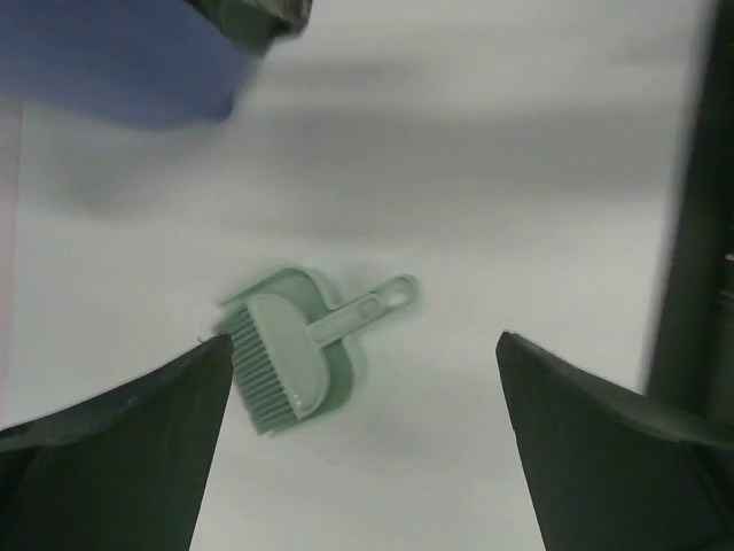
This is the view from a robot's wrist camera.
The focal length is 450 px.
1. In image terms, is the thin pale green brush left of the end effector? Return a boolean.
True
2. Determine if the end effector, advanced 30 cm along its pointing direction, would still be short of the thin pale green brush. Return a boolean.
False
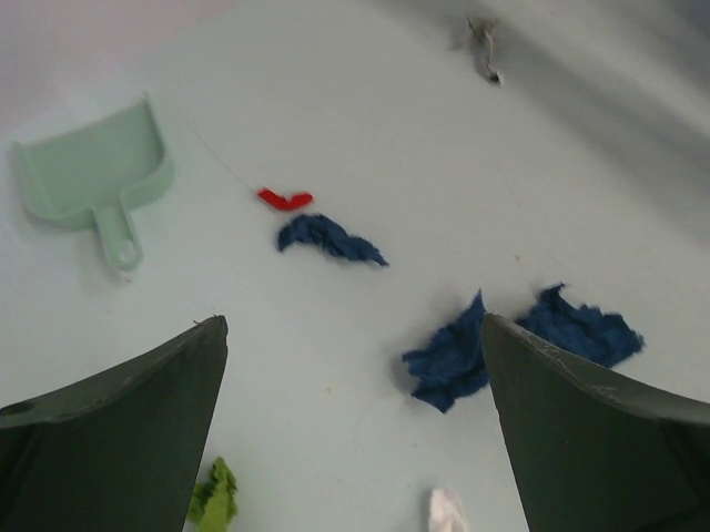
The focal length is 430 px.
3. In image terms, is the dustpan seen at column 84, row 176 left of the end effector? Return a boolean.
True
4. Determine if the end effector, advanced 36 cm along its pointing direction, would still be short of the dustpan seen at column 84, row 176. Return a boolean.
False
